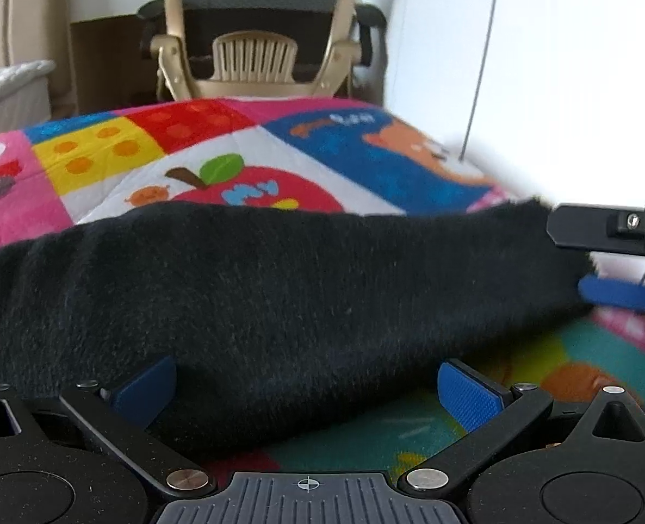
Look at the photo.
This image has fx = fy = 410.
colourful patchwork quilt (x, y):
208,148
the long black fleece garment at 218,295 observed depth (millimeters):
169
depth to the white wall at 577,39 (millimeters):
319
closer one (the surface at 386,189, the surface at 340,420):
surface at 340,420
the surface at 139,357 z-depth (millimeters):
142
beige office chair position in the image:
262,23
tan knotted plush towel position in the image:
No tan knotted plush towel visible.
